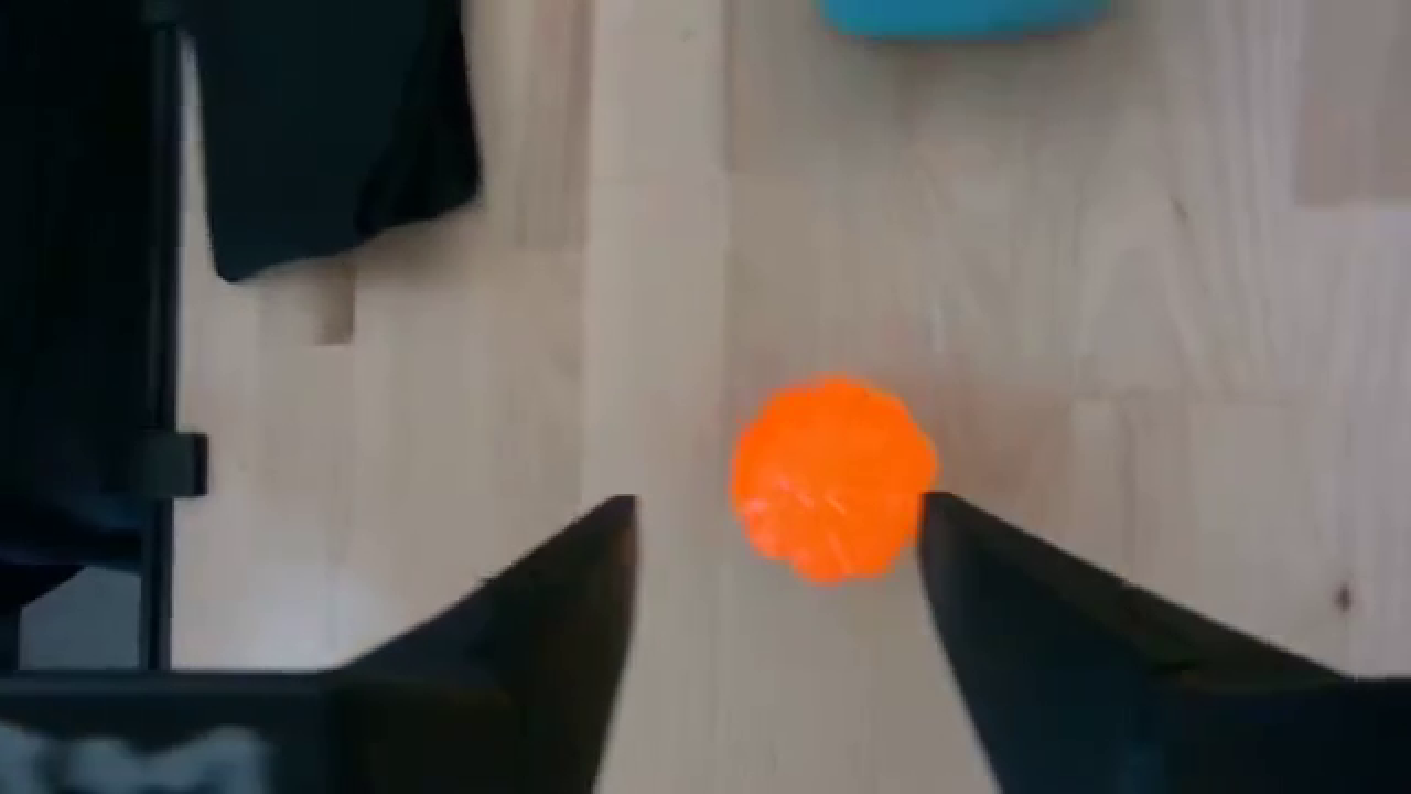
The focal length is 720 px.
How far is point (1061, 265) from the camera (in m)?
0.184
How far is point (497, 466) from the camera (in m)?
0.240
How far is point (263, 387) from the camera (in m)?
0.275
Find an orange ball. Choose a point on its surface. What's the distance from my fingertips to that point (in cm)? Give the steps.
Where the fingertips would meet: at (778, 522), depth ≈ 10.9 cm
Orange ball: at (834, 479), depth ≈ 16.7 cm
Forward = object depth - fingertip depth = 16.7 - 10.9 = 5.8 cm
Right of the fingertips ≈ 1.9 cm
Down from the fingertips ≈ 0.0 cm
Total distance = √(forward² + right² + down²) = √(5.8² + 1.9² + 0.0²) = 6.1 cm
